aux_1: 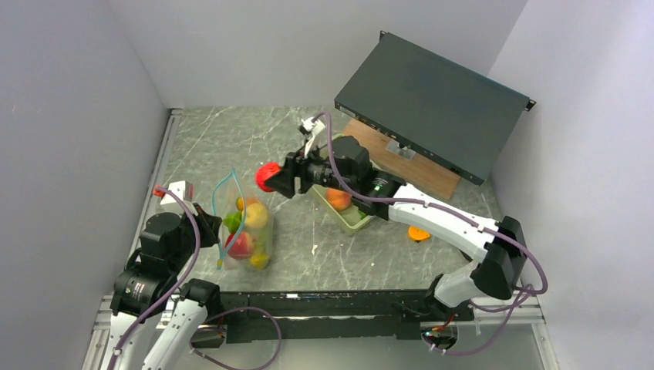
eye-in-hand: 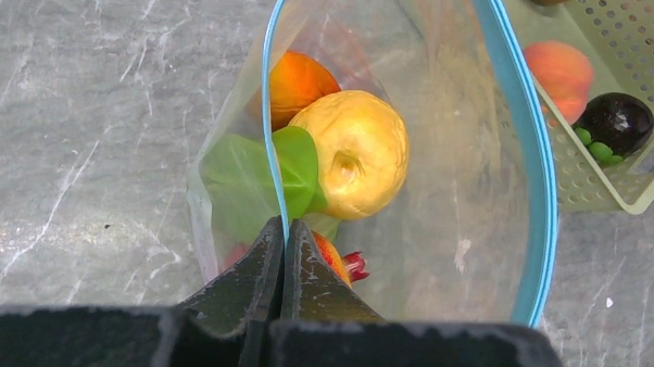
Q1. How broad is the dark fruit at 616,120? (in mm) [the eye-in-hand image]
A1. 64 mm

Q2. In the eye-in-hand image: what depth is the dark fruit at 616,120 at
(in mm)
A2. 447 mm

